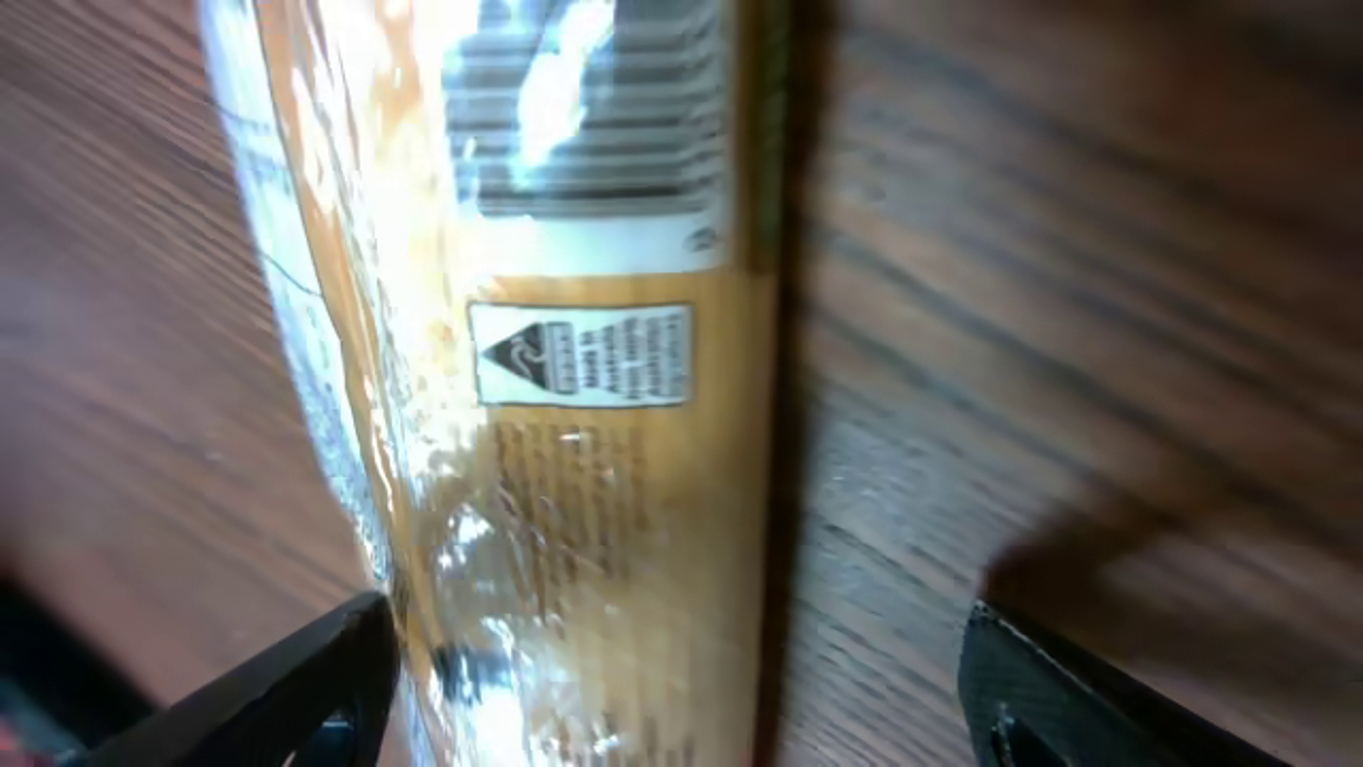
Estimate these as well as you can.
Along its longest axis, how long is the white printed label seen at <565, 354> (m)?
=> 0.023m.
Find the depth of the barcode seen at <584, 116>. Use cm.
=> 6.4cm.
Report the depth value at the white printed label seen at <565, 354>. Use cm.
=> 7.4cm.
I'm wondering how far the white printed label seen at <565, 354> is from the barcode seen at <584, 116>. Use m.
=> 0.024m.
